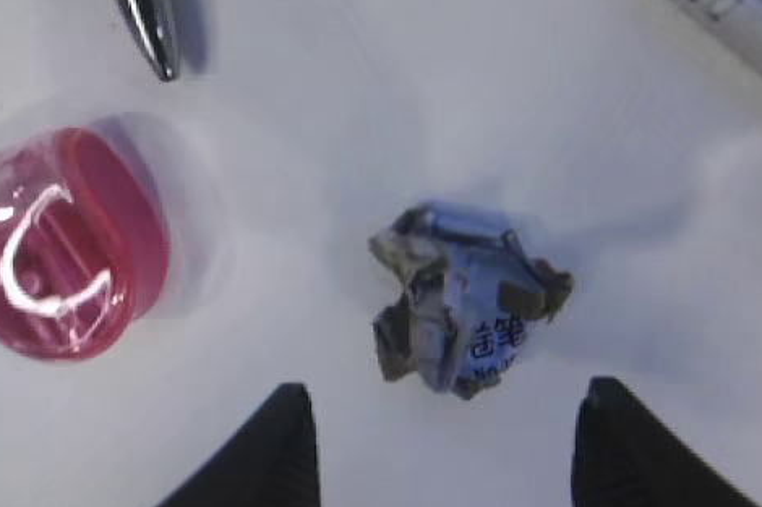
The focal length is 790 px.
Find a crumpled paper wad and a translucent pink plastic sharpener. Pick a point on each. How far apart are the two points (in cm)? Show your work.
Crumpled paper wad: at (464, 300), depth ≈ 14.4 cm
Translucent pink plastic sharpener: at (47, 259), depth ≈ 15.1 cm
Offset in the image plane ≈ 7.9 cm
Depth offset = 15.1 − 14.4 = 0.7 cm
Distance = √(offset in the image plane² + depth offset²) = √(7.9² + 0.7²) = 7.9 cm
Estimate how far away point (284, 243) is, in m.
0.163
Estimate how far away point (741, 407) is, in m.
0.167
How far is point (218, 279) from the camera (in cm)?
16.7
